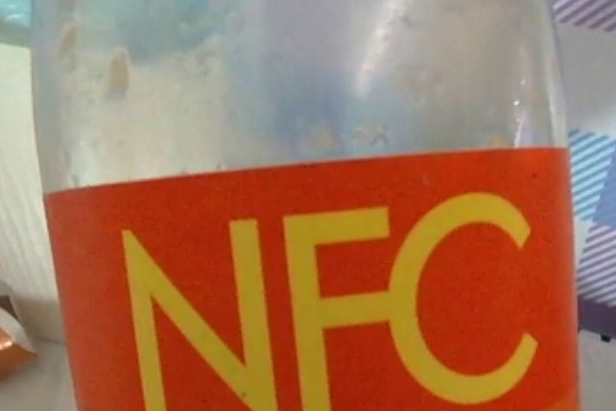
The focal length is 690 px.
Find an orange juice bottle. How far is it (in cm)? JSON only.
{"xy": [301, 125], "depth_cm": 5.8}
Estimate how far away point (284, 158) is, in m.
0.058
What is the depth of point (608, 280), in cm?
68.6
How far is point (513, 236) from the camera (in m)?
0.062
